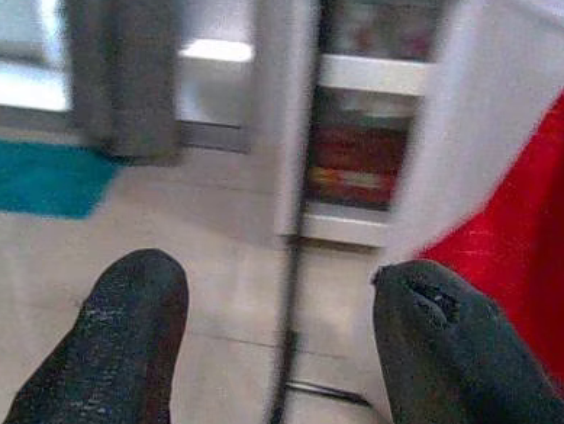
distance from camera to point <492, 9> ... 66.6cm.
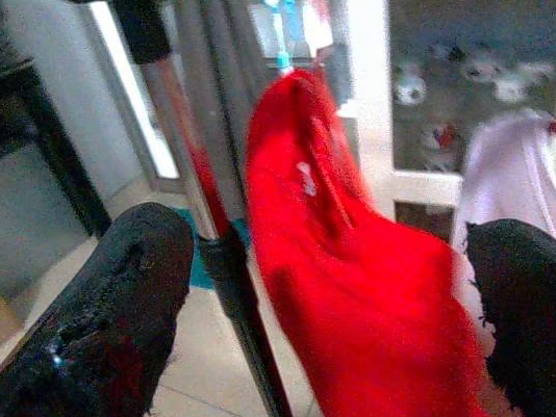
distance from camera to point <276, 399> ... 39.5cm.
